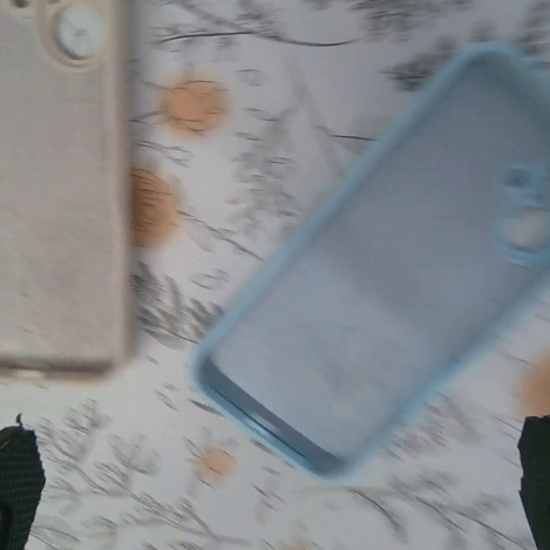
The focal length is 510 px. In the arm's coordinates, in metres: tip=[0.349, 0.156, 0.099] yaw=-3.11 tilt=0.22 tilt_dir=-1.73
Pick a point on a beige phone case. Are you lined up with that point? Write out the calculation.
Beige phone case: pixel (6, 103)
Where the gripper would land: (276, 310)
Gap right in the image ≈ -0.088 m
Gap up in the image ≈ 0.074 m
Image right, in the arm's axes = (cos(yaw), sin(yaw)) = (cos(-3.11), sin(-3.11)) = (-1.000, -0.032)
Image up, in the arm's axes = (-sin(yaw), cos(yaw)) = (0.032, -1.000)
Move = gap right × image right + gap up × image up = -0.088 × (-1.000, -0.032) + 0.074 × (0.032, -1.000) = (0.090, -0.071) m
New position = tip + move = (0.349, 0.156) + (0.090, -0.071) = (0.439, 0.085) m
Length of the move = √(0.090² + (-0.071)²) = 0.115 m
Lined up (within 0.02 m)? 0.115 ≥ 0.02, so no
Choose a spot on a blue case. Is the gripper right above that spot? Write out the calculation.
Blue case: pixel (487, 185)
Where the gripper would land: (276, 310)
Gap right in the image ≈ 0.072 m
Gap up in the image ≈ 0.044 m
Image right, in the arm's axes = (cos(yaw), sin(yaw)) = (cos(-3.11), sin(-3.11)) = (-1.000, -0.032)
Image up, in the arm's axes = (-sin(yaw), cos(yaw)) = (0.032, -1.000)
Move = gap right × image right + gap up × image up = 0.072 × (-1.000, -0.032) + 0.044 × (0.032, -1.000) = (-0.071, -0.046) m
New position = tip + move = (0.349, 0.156) + (-0.071, -0.046) = (0.278, 0.110) m
Length of the move = √((-0.071)² + (-0.046)²) = 0.085 m
Lined up (within 0.02 m)? 0.085 ≥ 0.02, so no
